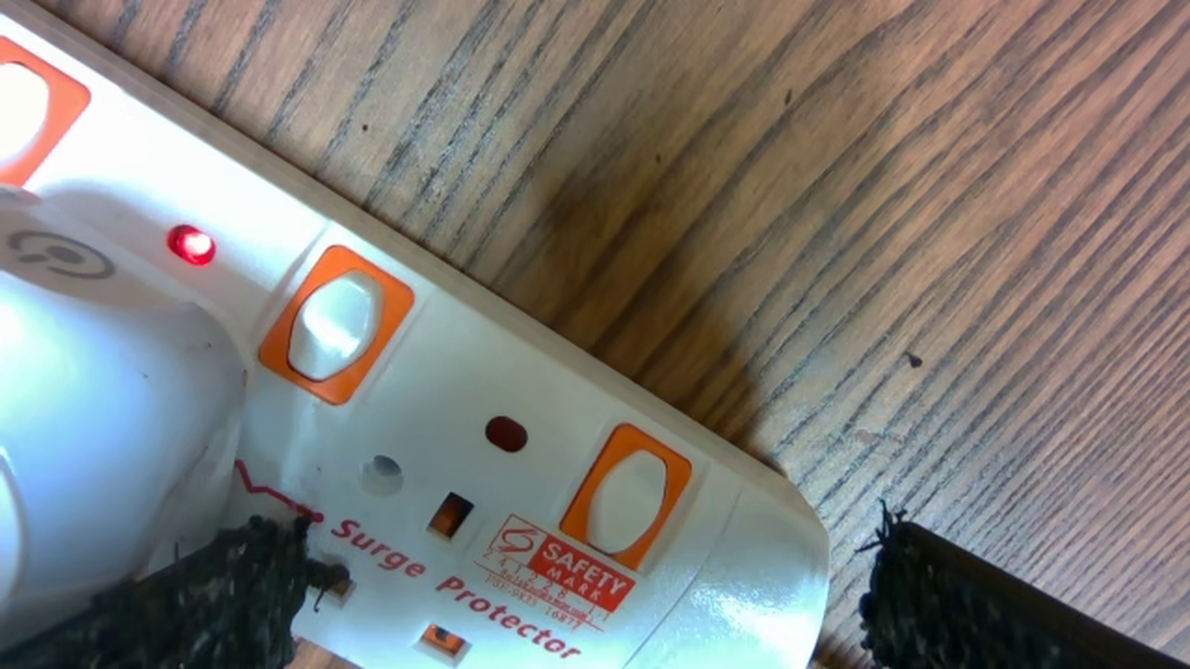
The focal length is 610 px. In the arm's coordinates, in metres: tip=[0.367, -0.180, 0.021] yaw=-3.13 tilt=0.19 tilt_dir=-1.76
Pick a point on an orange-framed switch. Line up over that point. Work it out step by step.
Orange-framed switch: pixel (337, 324)
Going straight down, the gripper lands at: (587, 529)
Offset right in the picture ≈ -0.040 m
Offset up in the picture ≈ 0.034 m
Picture right, in the arm's axes = (cos(yaw), sin(yaw)) = (cos(-3.13), sin(-3.13)) = (-1.000, -0.012)
Picture up, in the arm's axes = (-sin(yaw), cos(yaw)) = (0.012, -1.000)
Move = offset right × picture right + offset up × picture up = -0.040 × (-1.000, -0.012) + 0.034 × (0.012, -1.000) = (0.040, -0.034) m
Target = tip + move = (0.367, -0.180) + (0.040, -0.034) = (0.407, -0.214) m
Distance to move = √(0.040² + (-0.034)²) = 0.052 m
Already lined up (within 0.02 m)? 0.052 ≥ 0.02, so no
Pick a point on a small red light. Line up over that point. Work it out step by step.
Small red light: pixel (188, 244)
Going straight down, the gripper lands at: (587, 529)
Offset right in the picture ≈ -0.060 m
Offset up in the picture ≈ 0.048 m
Picture right, in the arm's axes = (cos(yaw), sin(yaw)) = (cos(-3.13), sin(-3.13)) = (-1.000, -0.012)
Picture up, in the arm's axes = (-sin(yaw), cos(yaw)) = (0.012, -1.000)
Move = offset right × picture right + offset up × picture up = -0.060 × (-1.000, -0.012) + 0.048 × (0.012, -1.000) = (0.061, -0.047) m
Target = tip + move = (0.367, -0.180) + (0.061, -0.047) = (0.428, -0.227) m
Distance to move = √(0.061² + (-0.047)²) = 0.077 m
Already lined up (within 0.02 m)? 0.077 ≥ 0.02, so no
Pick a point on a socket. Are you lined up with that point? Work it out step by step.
Socket: pixel (560, 467)
Going straight down, the gripper lands at: (587, 529)
Offset right in the picture ≈ -0.005 m
Offset up in the picture ≈ 0.010 m
Picture right, in the arm's axes = (cos(yaw), sin(yaw)) = (cos(-3.13), sin(-3.13)) = (-1.000, -0.012)
Picture up, in the arm's axes = (-sin(yaw), cos(yaw)) = (0.012, -1.000)
Move = offset right × picture right + offset up × picture up = -0.005 × (-1.000, -0.012) + 0.010 × (0.012, -1.000) = (0.005, -0.010) m
Target = tip + move = (0.367, -0.180) + (0.005, -0.010) = (0.372, -0.190) m
Distance to move = √(0.005² + (-0.010)²) = 0.011 m
Lined up (within 0.02 m)? 0.011 < 0.02, so yes
